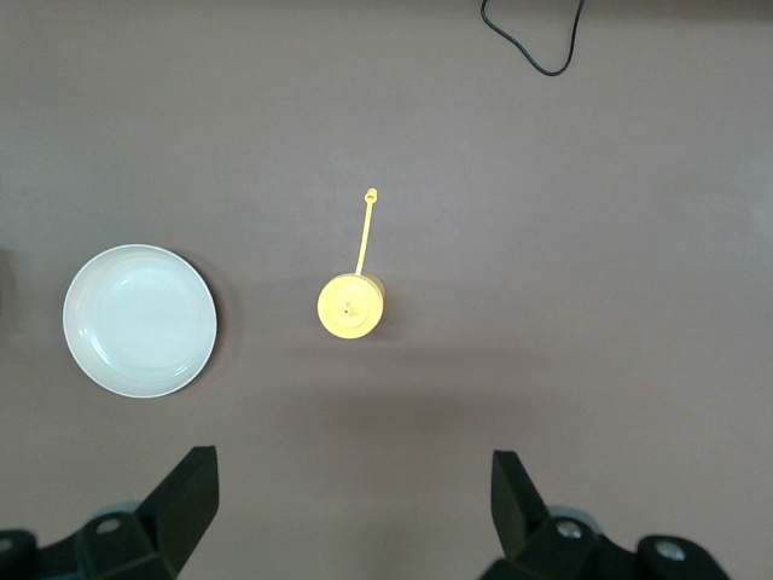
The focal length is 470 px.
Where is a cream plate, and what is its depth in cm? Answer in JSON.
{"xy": [138, 319], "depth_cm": 61.2}
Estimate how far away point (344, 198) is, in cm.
60.4
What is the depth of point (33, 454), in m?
0.63
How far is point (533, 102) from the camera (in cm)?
59.4
